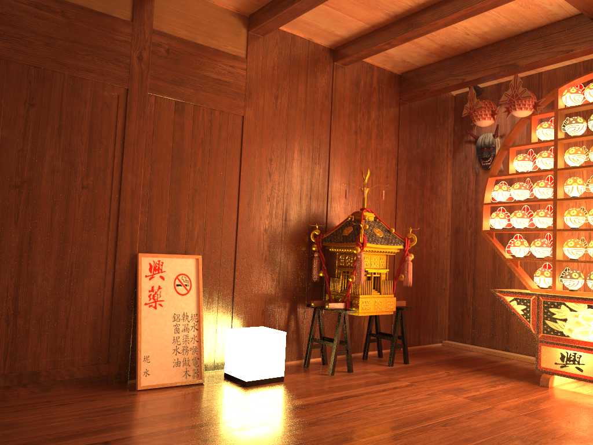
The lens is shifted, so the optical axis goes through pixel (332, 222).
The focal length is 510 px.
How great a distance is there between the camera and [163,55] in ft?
10.8

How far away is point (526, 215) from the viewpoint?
392cm

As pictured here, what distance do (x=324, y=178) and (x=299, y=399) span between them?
1.83 m

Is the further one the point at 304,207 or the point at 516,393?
the point at 304,207

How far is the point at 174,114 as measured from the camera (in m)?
3.33

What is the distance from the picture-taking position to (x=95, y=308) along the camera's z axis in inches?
118

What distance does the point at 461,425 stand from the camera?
2568 millimetres

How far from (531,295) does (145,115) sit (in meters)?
2.89

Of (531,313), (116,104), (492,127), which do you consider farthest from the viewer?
(492,127)

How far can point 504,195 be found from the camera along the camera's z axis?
4.06m

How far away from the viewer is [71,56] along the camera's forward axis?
2.94 meters

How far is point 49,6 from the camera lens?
9.42ft

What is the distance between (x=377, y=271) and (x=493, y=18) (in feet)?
6.49

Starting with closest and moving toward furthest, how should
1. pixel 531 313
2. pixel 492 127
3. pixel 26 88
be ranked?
pixel 26 88 → pixel 531 313 → pixel 492 127

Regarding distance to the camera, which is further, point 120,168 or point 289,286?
point 289,286

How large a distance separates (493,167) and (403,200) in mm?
895

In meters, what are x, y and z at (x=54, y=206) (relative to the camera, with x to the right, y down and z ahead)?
(-1.56, -0.09, 2.87)

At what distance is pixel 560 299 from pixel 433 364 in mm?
1119

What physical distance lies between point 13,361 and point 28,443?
80cm

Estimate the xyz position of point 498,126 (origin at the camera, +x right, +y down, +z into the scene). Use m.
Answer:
(1.53, -0.88, 4.72)

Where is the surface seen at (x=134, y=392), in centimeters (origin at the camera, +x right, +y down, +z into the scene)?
(-113, 96, 291)

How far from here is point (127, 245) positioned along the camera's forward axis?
3112 mm

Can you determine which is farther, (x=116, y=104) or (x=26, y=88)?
(x=116, y=104)
